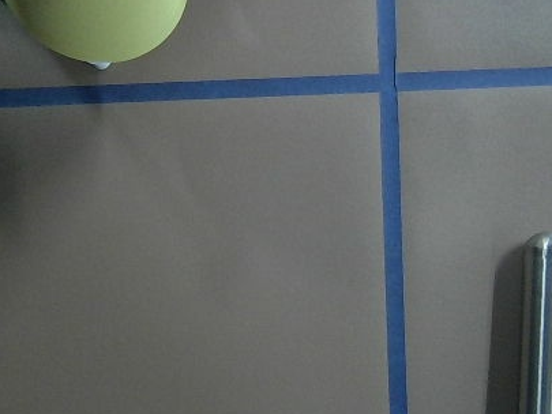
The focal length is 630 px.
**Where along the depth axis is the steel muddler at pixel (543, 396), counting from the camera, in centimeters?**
I'd estimate 33.0 centimeters.

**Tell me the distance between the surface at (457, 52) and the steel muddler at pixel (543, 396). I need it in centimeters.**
I get 19.0 centimeters.

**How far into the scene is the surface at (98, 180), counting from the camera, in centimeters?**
Depth: 34.5 centimeters.

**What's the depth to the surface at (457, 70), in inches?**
Roughly 13.6 inches from the viewpoint.

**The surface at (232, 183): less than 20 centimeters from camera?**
no

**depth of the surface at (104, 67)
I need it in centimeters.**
Approximately 34.5 centimeters.

